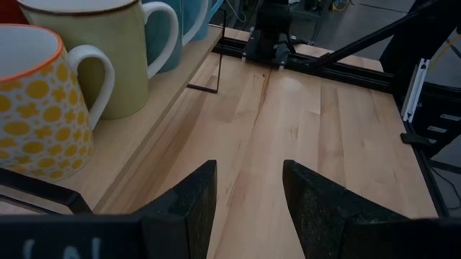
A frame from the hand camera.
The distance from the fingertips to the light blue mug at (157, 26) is 22.5 centimeters.
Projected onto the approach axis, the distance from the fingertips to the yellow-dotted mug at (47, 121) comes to 5.5 centimeters.
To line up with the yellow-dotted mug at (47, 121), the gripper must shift left.
